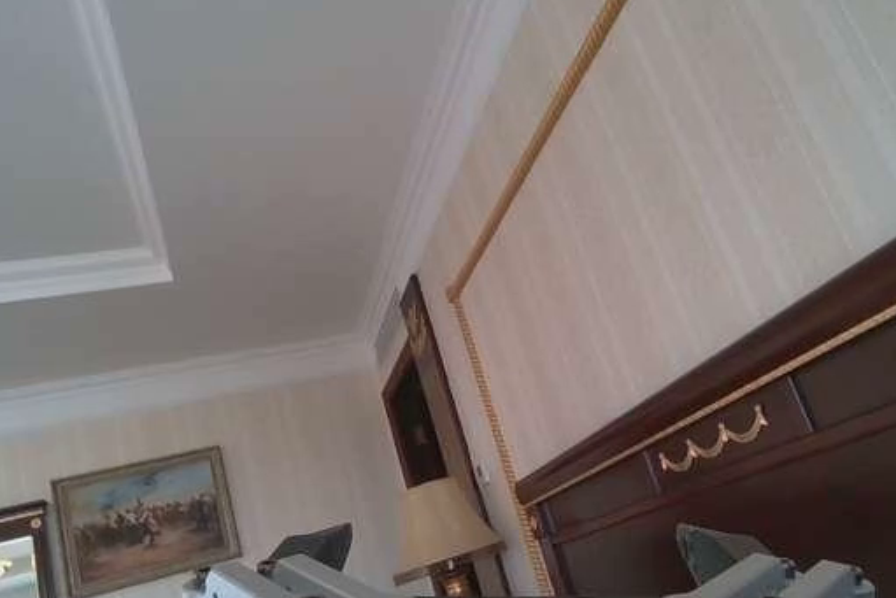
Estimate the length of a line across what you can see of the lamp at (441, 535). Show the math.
True size ≈ 37.4 cm
Opposite edges: (402, 531), (501, 542)
Size in the image = sqrt((501 - 402)^2 + (542 - 531)^2) = 100 px
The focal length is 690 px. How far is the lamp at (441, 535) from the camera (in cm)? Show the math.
Distance = focal length * true size / size in the image = 690 * 37.4 / 100 = 258.1 cm
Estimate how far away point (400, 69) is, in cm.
222.5
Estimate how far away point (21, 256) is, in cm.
272.7
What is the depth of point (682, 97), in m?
1.328
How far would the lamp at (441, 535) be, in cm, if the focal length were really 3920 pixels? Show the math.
Distance = focal length * true size / size in the image = 3920 * 37.4 / 100 = 1466.1 cm
